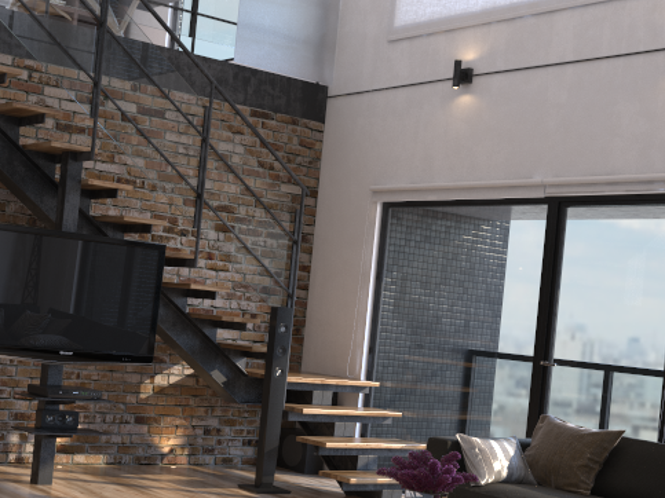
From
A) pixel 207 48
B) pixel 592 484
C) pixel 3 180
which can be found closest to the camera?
pixel 592 484

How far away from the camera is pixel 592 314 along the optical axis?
7.46m

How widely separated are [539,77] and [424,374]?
2.13 metres

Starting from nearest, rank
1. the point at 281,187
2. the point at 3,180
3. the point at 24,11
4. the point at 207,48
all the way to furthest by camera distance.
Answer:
the point at 24,11 → the point at 3,180 → the point at 281,187 → the point at 207,48

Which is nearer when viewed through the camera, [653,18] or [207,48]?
[653,18]

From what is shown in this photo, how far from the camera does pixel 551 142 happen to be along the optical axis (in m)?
7.76

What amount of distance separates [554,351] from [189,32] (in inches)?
136

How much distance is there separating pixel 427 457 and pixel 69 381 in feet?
12.4

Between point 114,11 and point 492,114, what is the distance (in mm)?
2566

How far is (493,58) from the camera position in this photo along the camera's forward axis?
822 centimetres

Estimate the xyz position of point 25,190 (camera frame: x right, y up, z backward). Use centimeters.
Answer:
(-189, 36, -741)

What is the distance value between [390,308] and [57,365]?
2.63 metres

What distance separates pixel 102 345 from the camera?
7230 millimetres

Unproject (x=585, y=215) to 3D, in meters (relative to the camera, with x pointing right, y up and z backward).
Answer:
(1.53, 0.20, -7.59)

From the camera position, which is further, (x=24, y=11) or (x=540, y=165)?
(x=540, y=165)

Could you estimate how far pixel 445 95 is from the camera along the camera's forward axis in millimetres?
8526

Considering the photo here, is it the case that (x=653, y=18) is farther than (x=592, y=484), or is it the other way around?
(x=653, y=18)

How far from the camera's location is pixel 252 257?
7.90 metres

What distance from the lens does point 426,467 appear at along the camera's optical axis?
502cm

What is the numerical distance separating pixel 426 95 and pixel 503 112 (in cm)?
76

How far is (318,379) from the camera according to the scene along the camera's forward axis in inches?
329

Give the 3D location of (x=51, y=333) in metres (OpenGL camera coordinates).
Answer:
(-1.64, -0.49, -7.01)

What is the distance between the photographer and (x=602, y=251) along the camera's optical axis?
747 cm
